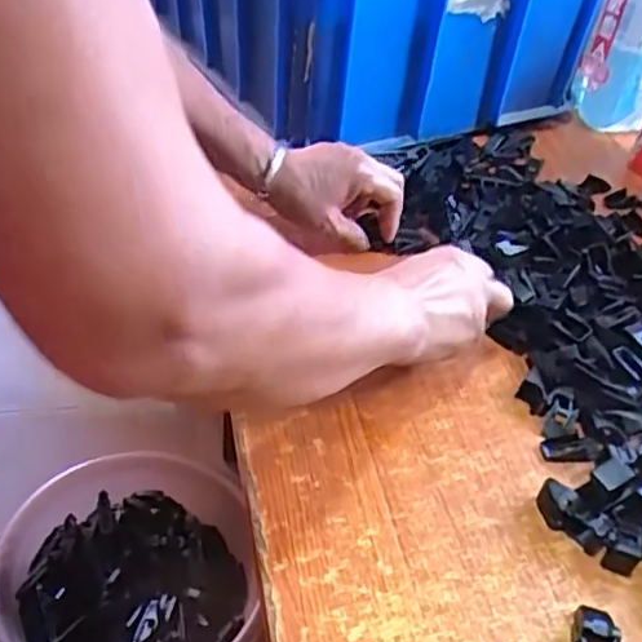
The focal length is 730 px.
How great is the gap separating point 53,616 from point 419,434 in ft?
2.104

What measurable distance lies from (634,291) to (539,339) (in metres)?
0.096

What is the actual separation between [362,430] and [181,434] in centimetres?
79.8

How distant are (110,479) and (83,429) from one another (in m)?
0.235

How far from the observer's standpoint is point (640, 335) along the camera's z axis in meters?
0.580

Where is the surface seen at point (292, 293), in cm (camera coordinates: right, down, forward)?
(-1.2, -1.1, 30.5)

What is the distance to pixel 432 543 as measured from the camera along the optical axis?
46.0cm

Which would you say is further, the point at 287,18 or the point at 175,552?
the point at 175,552

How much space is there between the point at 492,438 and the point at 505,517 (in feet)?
0.222

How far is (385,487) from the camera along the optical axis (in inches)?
19.16

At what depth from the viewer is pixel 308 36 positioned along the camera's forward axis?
66.8 centimetres

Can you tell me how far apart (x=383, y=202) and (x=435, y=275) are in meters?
0.164

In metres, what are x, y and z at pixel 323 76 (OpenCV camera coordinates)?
(0.002, -0.225, 0.692)

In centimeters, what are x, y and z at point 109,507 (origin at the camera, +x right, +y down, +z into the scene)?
(-30.4, 26.7, 102.7)

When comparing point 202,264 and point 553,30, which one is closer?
point 202,264

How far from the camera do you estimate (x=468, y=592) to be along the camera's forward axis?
0.436m

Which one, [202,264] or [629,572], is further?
[629,572]

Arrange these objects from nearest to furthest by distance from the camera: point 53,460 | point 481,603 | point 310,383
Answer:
point 310,383 < point 481,603 < point 53,460

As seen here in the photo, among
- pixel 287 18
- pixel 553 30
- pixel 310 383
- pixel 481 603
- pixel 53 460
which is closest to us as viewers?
pixel 310 383

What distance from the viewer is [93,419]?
123.7 cm

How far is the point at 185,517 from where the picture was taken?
1.046 meters

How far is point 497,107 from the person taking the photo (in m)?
0.825

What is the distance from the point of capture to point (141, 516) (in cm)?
103.4
